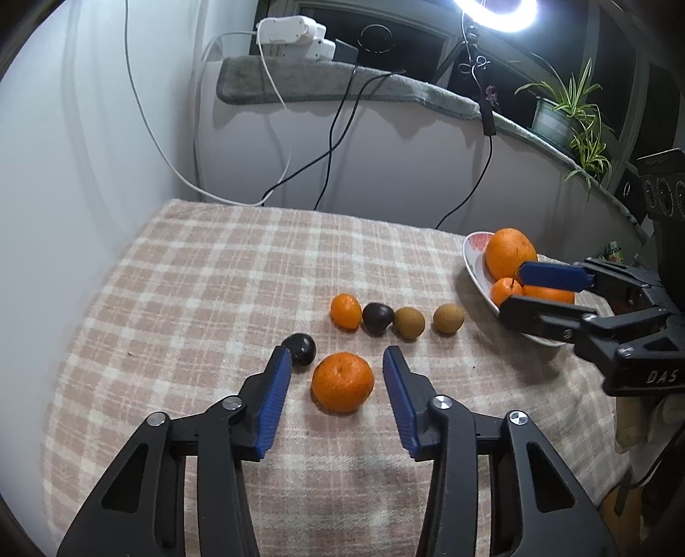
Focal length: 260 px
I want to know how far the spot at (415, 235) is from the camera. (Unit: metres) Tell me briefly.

The depth is 0.327 metres.

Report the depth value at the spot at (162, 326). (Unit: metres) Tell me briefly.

It's roughly 0.176 metres from the lens.

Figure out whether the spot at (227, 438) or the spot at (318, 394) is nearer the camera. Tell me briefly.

The nearer one is the spot at (227, 438).

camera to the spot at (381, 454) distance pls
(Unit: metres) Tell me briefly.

About 0.141 metres from the camera.

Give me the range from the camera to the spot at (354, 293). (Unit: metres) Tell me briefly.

The camera is 0.236 metres from the spot at (354, 293).

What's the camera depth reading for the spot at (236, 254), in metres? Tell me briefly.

The depth is 0.245 metres.

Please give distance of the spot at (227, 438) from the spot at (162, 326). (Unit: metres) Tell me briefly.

roughly 0.159 metres

